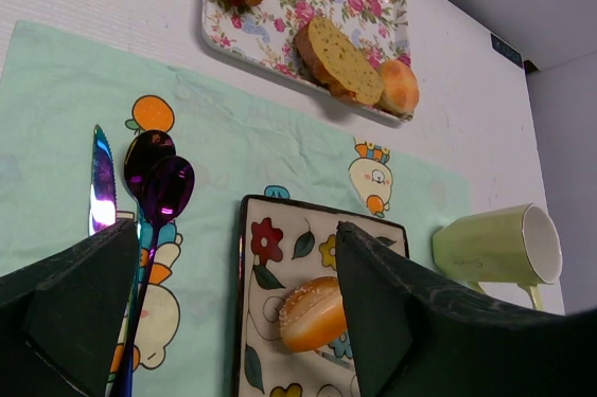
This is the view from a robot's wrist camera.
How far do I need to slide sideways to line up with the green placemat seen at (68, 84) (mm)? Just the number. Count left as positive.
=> +131
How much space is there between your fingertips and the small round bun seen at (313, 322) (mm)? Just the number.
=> 204
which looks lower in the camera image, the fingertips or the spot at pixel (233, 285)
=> the spot at pixel (233, 285)
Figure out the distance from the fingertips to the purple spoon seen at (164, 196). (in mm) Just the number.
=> 170
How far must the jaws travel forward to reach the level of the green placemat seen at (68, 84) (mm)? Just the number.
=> 171
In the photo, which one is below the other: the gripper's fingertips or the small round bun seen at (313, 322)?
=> the small round bun seen at (313, 322)
